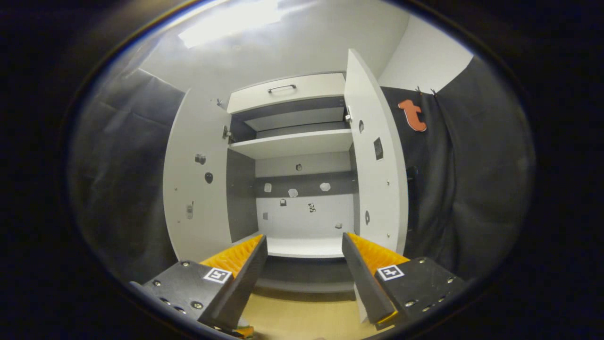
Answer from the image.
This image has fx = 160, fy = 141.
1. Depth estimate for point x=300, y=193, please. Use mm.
703 mm
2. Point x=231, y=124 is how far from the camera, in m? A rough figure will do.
0.55 m
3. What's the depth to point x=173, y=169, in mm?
281 mm
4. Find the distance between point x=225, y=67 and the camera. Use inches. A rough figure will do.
54 in
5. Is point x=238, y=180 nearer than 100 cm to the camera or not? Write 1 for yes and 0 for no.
1
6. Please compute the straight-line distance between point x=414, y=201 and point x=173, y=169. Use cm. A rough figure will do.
107 cm
